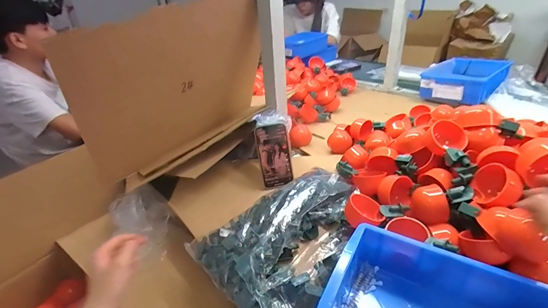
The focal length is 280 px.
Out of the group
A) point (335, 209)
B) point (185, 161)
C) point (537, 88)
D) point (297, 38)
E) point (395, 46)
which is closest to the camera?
point (335, 209)

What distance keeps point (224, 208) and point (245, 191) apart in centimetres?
6.6

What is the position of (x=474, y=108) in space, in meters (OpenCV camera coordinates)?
(0.368, -0.083, 0.516)

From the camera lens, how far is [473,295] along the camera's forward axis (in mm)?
387

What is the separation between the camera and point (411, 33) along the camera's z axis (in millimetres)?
2078

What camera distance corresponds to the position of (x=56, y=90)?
1.16 metres

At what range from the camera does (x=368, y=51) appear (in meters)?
2.58

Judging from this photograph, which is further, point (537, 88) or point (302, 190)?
point (537, 88)

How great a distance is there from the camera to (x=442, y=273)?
1.303 ft

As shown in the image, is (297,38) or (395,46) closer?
(395,46)

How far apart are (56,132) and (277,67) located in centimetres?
89.4

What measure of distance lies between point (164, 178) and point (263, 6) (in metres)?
0.45

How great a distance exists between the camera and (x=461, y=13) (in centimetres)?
221.0

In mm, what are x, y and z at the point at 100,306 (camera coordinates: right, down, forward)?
(-224, 197, 364)

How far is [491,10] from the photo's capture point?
7.160 ft

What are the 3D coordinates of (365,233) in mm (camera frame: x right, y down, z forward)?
(141, 123, 431)

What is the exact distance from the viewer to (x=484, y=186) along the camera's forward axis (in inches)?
17.09

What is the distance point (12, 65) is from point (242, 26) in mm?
997

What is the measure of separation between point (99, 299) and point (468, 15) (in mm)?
2818

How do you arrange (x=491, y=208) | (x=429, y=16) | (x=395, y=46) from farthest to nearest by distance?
(x=429, y=16) → (x=395, y=46) → (x=491, y=208)

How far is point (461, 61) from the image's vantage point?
1.12m

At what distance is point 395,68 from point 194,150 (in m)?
0.90

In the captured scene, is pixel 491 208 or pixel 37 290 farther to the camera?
pixel 37 290
